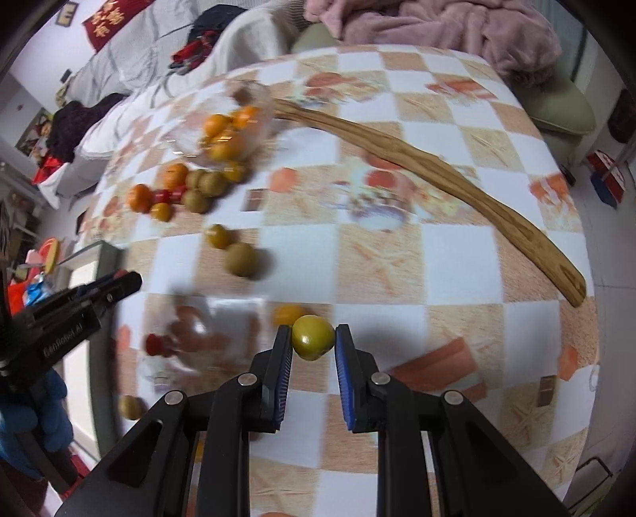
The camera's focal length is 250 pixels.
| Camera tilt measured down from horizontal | 66° |
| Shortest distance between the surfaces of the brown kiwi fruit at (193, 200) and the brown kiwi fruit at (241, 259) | 7 cm |
